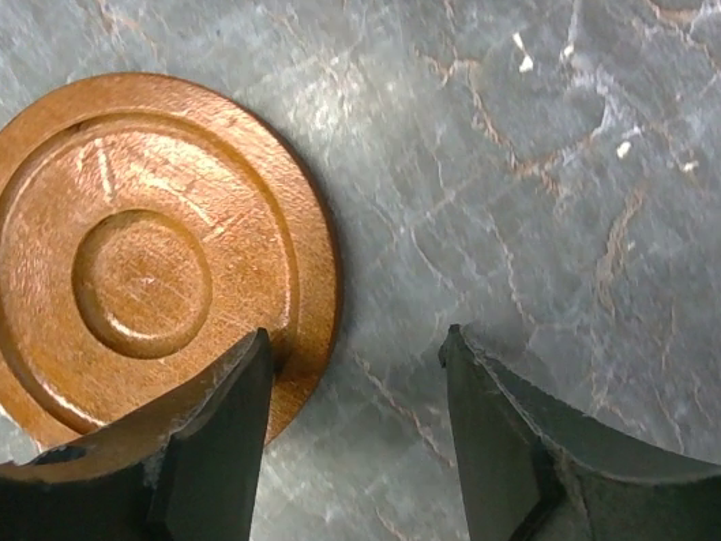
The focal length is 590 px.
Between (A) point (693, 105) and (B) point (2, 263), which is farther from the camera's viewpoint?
(B) point (2, 263)

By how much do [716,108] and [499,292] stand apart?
67 mm

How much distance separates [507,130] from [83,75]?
116 millimetres

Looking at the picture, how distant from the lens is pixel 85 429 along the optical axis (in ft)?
0.540

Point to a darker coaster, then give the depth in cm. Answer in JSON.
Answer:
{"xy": [145, 262], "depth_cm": 15.9}

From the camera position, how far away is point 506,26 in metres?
0.144

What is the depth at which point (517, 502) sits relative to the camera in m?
0.080

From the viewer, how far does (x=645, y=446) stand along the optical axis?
7.7 cm

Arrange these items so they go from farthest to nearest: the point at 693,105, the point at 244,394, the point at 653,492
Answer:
1. the point at 693,105
2. the point at 244,394
3. the point at 653,492

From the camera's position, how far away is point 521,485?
78mm

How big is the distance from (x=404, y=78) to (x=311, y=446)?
10.2 cm

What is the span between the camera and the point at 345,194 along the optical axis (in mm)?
155

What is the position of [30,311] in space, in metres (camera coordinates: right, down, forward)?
(-0.092, 0.011, 0.164)

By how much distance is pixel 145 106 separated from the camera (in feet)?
0.493

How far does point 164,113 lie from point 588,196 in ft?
0.355

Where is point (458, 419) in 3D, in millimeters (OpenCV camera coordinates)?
(22, 33, 129)

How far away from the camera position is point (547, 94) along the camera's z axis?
0.144 m

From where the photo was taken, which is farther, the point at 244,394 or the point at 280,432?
the point at 280,432
